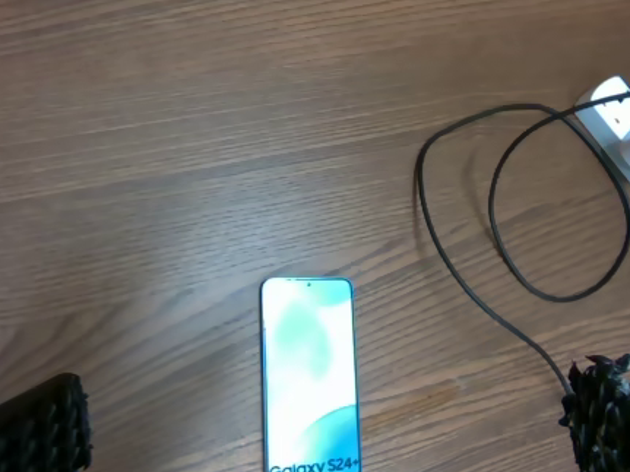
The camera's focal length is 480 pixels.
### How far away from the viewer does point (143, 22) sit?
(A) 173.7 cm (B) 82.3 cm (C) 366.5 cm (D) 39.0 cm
D

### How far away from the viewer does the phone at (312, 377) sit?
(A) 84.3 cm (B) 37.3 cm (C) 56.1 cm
B

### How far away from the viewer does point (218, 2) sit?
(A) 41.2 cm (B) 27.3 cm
A

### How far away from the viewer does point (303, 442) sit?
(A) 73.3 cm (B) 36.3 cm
B

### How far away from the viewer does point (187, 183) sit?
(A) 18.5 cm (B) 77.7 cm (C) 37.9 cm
C

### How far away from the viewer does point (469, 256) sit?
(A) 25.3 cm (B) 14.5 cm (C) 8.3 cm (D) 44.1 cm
D

